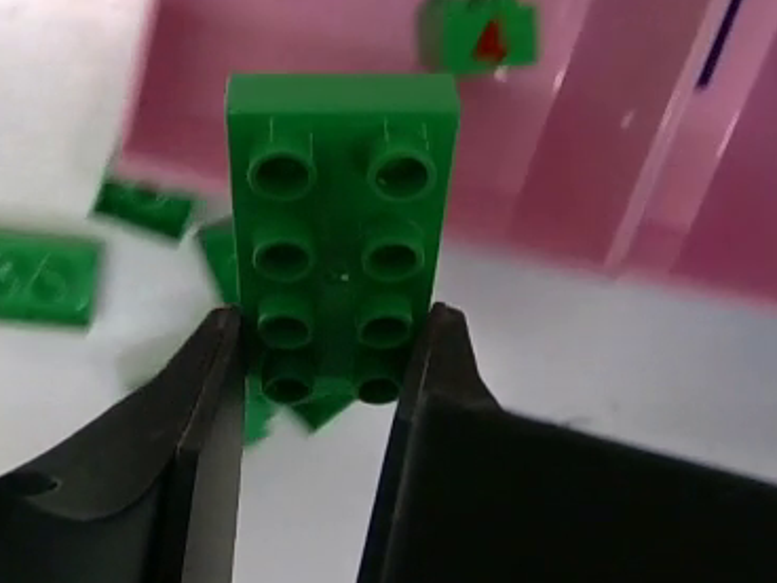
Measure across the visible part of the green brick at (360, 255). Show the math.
Real size ≈ 3.1 cm
Opposite edges: (235, 255), (438, 255)
Size in the image = 438 - 235 = 203 px
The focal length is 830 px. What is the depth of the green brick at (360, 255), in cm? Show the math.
Depth = focal length × real size / size in the image = 830 × 3.1 / 203 = 12.7 cm
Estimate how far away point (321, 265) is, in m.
0.129
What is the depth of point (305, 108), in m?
0.110
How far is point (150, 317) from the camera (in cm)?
30.7
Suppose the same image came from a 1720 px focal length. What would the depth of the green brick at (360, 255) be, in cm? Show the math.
Depth = focal length × real size / size in the image = 1720 × 3.1 / 203 = 26.3 cm
